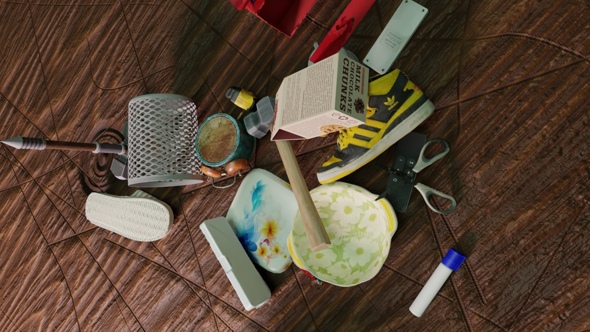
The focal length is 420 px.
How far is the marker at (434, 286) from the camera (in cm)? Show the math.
Edges: (459, 251), (414, 315)
Actual size across the view ≈ 13.5 cm
Size in pixels = √((459 − 414)² + (315 − 251)²) = 78 px
Depth = focal length × actual size ÷ size in pixels = 420 × 13.5 ÷ 78 = 72.7 cm
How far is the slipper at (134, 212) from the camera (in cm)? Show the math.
Edges: (88, 195), (170, 228)
Actual size across the view ≈ 21.8 cm
Size in pixels = √((170 − 88)² + (228 − 195)²) = 88 px
Depth = focal length × actual size ÷ size in pixels = 420 × 21.8 ÷ 88 = 104.0 cm
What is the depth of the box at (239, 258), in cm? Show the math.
Edges: (210, 219), (261, 306)
Actual size across the view ≈ 20.7 cm
Size in pixels = √((261 − 210)² + (306 − 219)²) = 101 px
Depth = focal length × actual size ÷ size in pixels = 420 × 20.7 ÷ 101 = 86.1 cm
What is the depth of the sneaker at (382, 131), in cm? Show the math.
Edges: (317, 177), (421, 90)
Actual size across the view ≈ 23.9 cm
Size in pixels = √((421 − 317)² + (177 − 90)²) = 136 px
Depth = focal length × actual size ÷ size in pixels = 420 × 23.9 ÷ 136 = 73.8 cm
